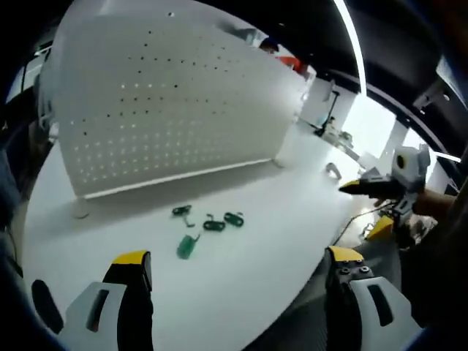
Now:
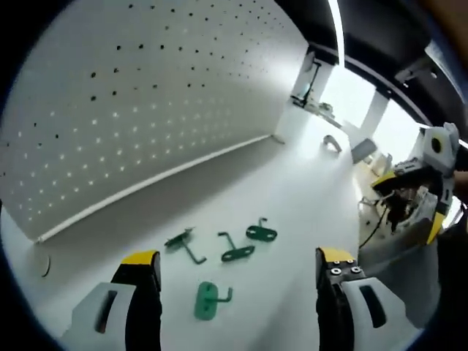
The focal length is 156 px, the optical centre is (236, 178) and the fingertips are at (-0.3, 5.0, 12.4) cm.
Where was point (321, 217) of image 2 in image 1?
[292, 221]
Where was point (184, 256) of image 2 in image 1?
[181, 221]
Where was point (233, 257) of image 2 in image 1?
[211, 228]
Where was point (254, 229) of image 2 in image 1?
[229, 215]
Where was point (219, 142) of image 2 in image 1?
[223, 160]
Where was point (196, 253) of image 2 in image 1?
[189, 221]
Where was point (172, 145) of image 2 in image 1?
[181, 159]
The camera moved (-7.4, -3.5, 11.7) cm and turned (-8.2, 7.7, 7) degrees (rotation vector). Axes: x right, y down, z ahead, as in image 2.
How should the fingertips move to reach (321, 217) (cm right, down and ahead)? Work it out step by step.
Same point in image 1: (292, 221)
Lens distortion: too large to triangulate
Estimated depth: about 27.7 cm
Right of the camera: about 17.4 cm
Down from the camera: about 7.9 cm
Offset = (right, down, depth) - fingertips = (17.4, 7.9, 27.7) - (-0.3, 5.0, 12.4) = (17.7, 2.9, 15.3) cm
Between the fingers? no
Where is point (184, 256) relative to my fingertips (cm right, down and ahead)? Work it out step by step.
Same point in image 1: (181, 221)
Lens distortion: too large to triangulate
Estimated depth: about 16.3 cm
Right of the camera: about -6.2 cm
Down from the camera: about 9.3 cm
Offset = (right, down, depth) - fingertips = (-6.2, 9.3, 16.3) - (-0.3, 5.0, 12.4) = (-5.9, 4.3, 3.9) cm
Between the fingers? no
